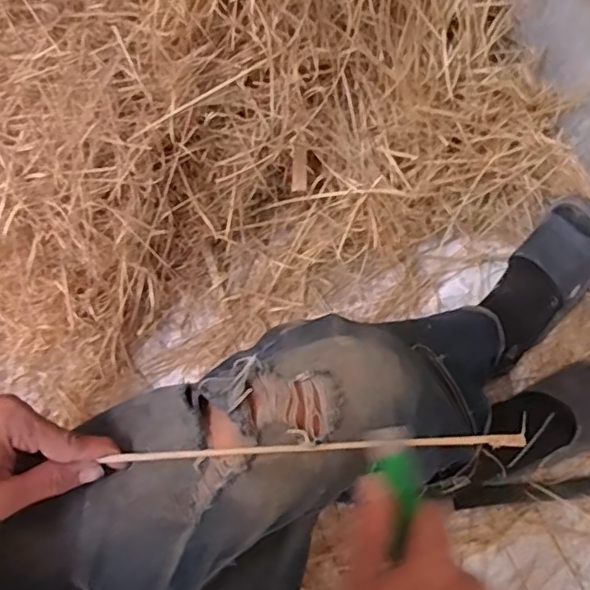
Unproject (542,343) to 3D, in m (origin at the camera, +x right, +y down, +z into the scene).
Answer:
(0.407, 0.080, 0.987)

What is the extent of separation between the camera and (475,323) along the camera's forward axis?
2.663ft

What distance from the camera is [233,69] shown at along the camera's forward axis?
2.722ft

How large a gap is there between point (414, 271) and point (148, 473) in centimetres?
68.8

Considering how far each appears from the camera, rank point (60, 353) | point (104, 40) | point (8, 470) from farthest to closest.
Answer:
point (60, 353)
point (104, 40)
point (8, 470)

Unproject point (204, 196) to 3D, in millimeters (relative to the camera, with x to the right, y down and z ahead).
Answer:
(-138, -150, 917)

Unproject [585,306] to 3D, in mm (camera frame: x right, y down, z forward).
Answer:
(489, 19, 1011)

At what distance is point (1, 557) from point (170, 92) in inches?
23.21

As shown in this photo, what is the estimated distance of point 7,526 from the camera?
429mm

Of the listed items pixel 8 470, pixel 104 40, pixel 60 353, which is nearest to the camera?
pixel 8 470

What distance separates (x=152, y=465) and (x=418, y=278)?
0.684 metres

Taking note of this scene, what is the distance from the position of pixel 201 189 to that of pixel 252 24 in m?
0.252

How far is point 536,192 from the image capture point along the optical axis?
0.999 metres

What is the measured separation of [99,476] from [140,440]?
36 mm

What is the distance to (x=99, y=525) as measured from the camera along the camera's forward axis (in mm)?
415

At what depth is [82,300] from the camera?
0.884 metres

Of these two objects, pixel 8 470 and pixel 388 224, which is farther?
pixel 388 224

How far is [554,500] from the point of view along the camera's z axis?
86.4 centimetres

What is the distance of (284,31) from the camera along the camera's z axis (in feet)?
2.625

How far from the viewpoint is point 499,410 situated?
88.2 cm

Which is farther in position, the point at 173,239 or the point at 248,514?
the point at 173,239

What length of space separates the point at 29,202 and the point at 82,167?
99 millimetres
